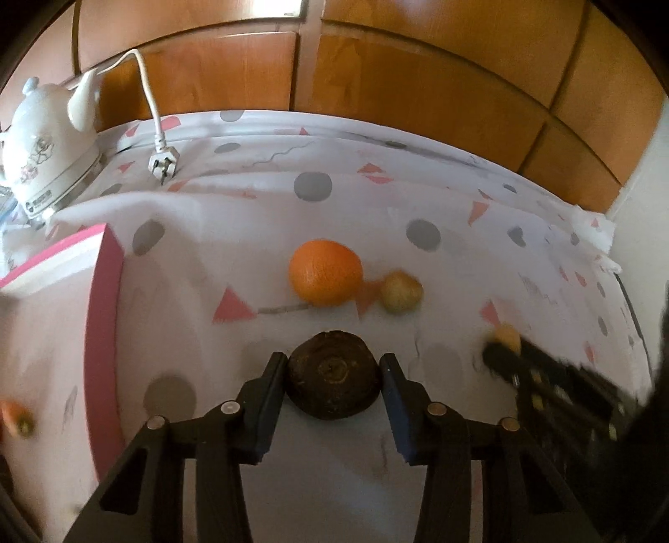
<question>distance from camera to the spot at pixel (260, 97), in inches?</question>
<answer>Maybe 10.0in.</answer>
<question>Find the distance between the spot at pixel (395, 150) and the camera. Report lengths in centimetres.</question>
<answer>Close to 27.6cm.</answer>
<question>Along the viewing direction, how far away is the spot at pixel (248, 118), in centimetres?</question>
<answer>24.4cm, roughly.</answer>
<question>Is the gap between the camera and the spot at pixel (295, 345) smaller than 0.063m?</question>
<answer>No</answer>
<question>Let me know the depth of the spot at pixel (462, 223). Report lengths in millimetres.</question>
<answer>Around 217mm.</answer>
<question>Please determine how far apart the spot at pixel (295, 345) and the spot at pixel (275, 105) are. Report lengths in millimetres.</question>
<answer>They're about 306mm apart.</answer>
